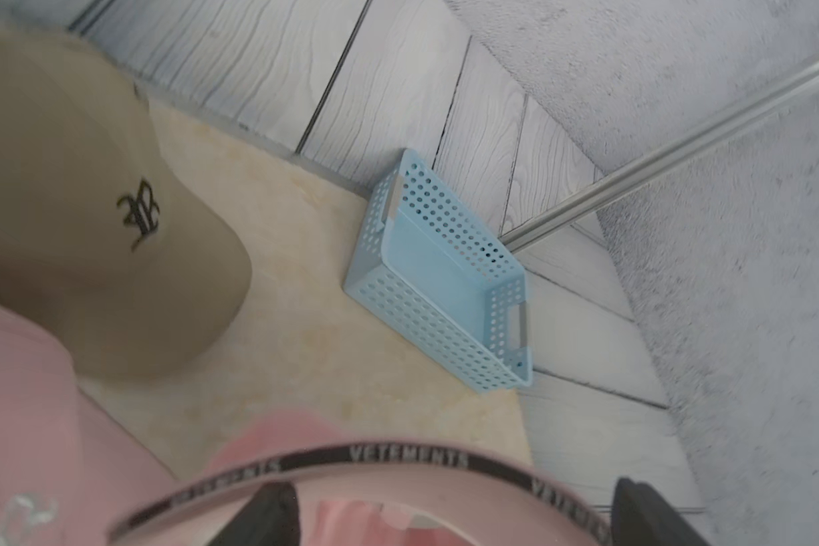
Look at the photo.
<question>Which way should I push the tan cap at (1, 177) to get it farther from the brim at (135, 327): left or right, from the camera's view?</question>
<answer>left</answer>
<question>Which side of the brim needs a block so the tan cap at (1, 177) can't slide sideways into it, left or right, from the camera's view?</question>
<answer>left</answer>
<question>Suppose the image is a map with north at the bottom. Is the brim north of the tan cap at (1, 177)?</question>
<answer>yes</answer>
